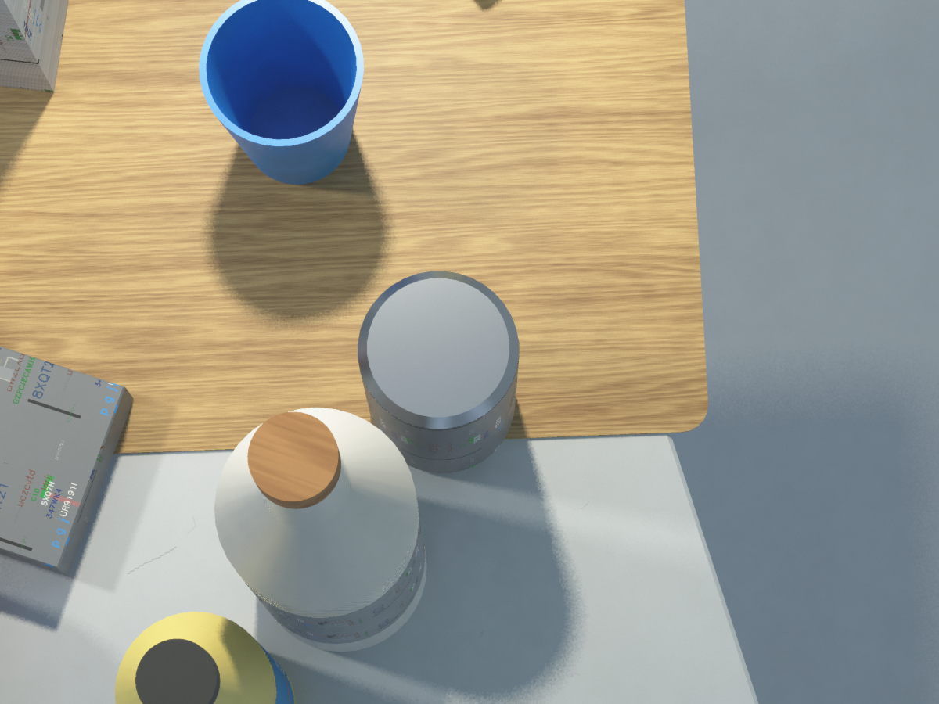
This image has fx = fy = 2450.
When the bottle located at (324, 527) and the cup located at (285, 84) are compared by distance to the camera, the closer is the bottle.
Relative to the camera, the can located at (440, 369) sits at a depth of 99.4 cm.
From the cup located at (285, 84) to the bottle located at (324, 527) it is 33.1 cm.
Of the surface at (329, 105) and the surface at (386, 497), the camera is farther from the surface at (329, 105).
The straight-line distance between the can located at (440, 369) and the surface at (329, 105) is 19.8 cm.
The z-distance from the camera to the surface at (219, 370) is 111.8 cm.
